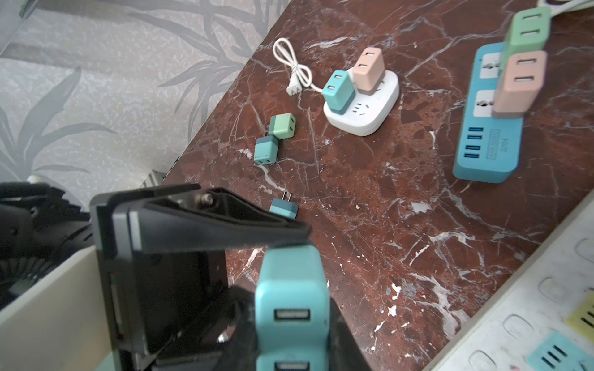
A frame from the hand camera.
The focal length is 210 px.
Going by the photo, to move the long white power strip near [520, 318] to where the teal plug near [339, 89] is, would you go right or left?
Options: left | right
left
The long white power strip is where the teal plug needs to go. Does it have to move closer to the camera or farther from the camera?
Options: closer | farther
closer
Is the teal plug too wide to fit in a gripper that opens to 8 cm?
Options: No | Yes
No
